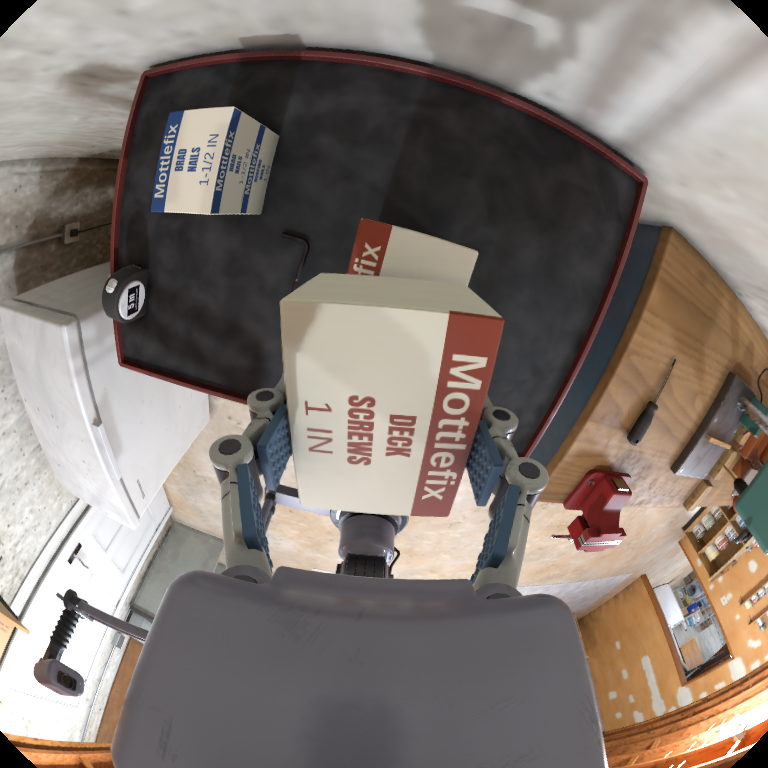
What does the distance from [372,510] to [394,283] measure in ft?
0.326

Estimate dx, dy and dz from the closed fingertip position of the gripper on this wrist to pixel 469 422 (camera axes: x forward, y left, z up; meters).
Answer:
(-0.031, -0.031, -0.003)

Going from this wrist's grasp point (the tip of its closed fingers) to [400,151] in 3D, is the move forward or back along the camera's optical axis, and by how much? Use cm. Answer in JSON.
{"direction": "forward", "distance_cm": 12.2}

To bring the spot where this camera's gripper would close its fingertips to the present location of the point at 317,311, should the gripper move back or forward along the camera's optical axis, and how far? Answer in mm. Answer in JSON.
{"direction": "back", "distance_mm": 49}

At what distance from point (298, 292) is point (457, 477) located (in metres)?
0.093

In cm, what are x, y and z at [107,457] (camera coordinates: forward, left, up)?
(70.5, 88.9, -23.6)

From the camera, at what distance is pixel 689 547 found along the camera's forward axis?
92.13 inches

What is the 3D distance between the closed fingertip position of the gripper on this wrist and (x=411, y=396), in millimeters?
38

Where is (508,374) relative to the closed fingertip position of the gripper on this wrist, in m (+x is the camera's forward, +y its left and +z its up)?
(0.243, -0.162, 0.023)

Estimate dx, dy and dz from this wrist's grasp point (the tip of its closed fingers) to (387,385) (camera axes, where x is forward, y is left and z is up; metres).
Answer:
(-0.037, -0.002, 0.010)

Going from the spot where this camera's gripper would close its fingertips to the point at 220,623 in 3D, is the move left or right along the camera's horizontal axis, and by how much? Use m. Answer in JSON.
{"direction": "left", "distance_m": 0.025}

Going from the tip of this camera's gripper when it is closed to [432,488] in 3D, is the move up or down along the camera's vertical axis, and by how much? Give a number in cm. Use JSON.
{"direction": "down", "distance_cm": 3.3}

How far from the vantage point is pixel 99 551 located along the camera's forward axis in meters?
1.157

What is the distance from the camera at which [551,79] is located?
0.522ft

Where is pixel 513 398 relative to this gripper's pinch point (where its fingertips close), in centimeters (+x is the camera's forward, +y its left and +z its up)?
(26.0, -17.7, -0.9)

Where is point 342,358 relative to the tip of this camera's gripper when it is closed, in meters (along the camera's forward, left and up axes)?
(-0.042, 0.013, 0.019)

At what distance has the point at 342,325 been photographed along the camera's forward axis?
0.093m

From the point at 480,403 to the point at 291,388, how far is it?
6.5 cm

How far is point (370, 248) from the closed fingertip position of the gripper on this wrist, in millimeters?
91

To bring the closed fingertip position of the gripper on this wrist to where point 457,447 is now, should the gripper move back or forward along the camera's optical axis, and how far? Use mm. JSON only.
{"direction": "back", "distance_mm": 26}
